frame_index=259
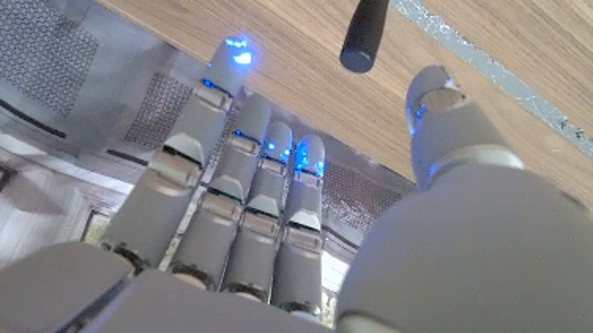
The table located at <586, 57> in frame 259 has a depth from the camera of 29 centimetres.
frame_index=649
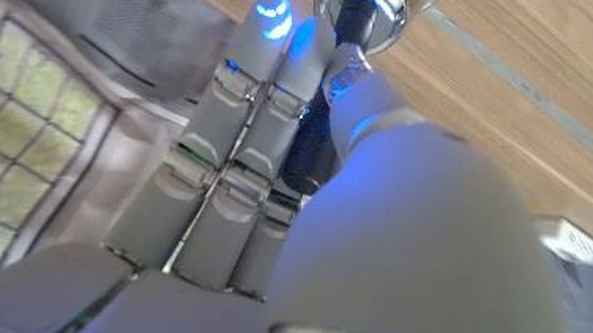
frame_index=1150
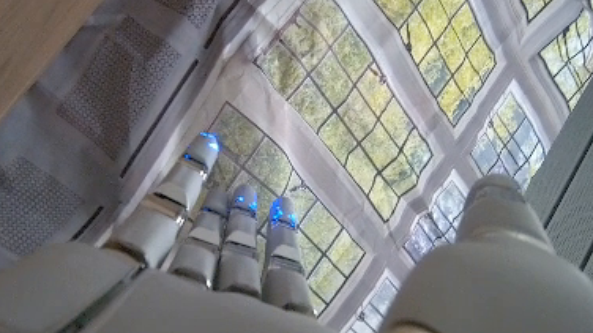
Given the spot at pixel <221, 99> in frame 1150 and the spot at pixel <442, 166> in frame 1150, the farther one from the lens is the spot at pixel <442, 166> in frame 1150.
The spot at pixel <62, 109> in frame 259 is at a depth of 41 centimetres.
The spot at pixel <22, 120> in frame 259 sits 39 centimetres from the camera.
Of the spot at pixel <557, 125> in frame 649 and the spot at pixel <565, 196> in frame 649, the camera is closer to the spot at pixel <557, 125> in frame 649.
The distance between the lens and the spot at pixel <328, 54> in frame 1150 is 56 centimetres.
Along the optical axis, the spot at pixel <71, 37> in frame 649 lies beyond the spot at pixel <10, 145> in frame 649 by 8 centimetres.
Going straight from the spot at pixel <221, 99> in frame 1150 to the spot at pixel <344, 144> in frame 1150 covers 21 centimetres.
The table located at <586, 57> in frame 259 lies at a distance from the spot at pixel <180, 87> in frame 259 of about 41 centimetres.
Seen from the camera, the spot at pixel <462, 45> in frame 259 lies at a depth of 31 centimetres.
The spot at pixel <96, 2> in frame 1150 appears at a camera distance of 49 centimetres.
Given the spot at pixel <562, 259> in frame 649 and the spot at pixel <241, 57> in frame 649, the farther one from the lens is the spot at pixel <562, 259> in frame 649.
